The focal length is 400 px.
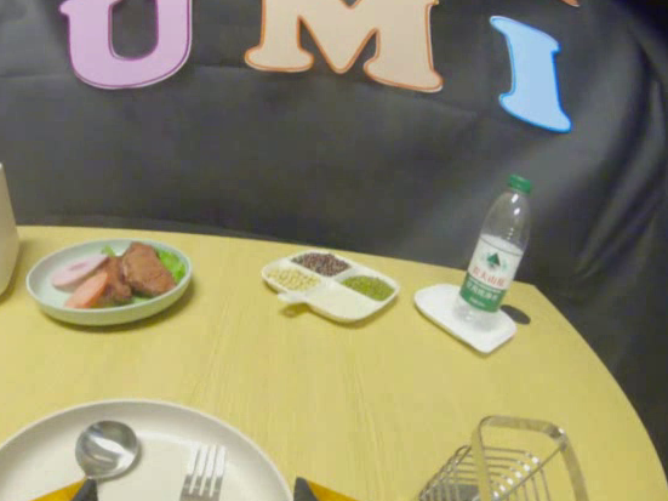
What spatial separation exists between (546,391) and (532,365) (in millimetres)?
53

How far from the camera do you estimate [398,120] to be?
68.6 cm

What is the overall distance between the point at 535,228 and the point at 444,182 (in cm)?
20.8

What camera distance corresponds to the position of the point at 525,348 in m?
0.51

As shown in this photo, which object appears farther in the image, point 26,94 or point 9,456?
point 26,94

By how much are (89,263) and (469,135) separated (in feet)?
2.27

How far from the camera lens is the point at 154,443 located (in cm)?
23.5

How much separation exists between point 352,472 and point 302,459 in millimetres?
42

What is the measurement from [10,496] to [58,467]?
46mm

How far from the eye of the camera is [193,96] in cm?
64.4

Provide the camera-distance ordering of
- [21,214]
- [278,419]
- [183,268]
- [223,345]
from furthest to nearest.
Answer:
[21,214] > [183,268] > [223,345] > [278,419]

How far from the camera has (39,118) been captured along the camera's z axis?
0.61 meters

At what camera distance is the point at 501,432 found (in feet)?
1.12

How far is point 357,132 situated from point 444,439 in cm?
57.2

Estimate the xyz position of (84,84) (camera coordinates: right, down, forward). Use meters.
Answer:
(-0.426, -0.406, 0.602)

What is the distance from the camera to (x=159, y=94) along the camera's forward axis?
634 mm

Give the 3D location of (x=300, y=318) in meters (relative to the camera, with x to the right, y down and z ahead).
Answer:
(-0.040, 0.093, 0.474)

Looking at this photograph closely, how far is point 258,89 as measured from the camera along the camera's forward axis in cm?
65.1

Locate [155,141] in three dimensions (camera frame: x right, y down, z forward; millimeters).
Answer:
(-309, -251, 673)

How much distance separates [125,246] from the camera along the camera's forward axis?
535 mm

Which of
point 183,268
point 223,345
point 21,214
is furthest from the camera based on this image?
point 21,214

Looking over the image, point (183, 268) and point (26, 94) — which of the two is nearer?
point (183, 268)

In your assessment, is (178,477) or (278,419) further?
(278,419)
